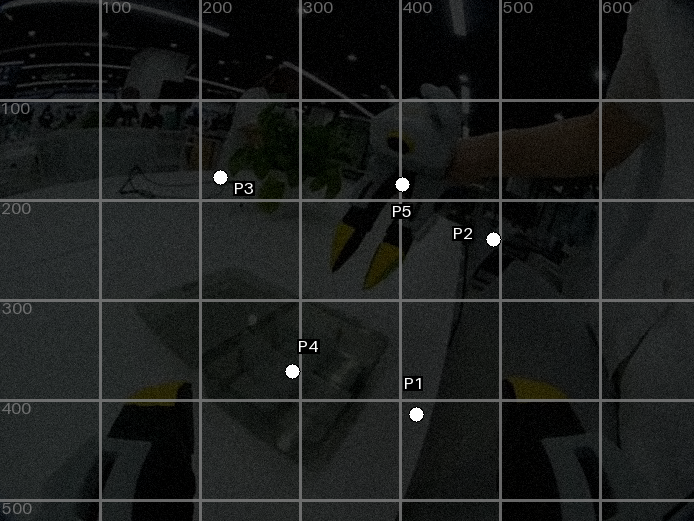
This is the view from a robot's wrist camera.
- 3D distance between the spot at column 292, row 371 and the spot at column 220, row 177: 108.7 centimetres
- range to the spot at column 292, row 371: 21.0 centimetres
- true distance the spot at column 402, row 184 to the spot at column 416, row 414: 24.3 centimetres
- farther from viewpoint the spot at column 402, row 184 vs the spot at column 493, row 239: the spot at column 493, row 239
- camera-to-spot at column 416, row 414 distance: 24.5 centimetres
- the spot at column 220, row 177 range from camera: 105.8 centimetres
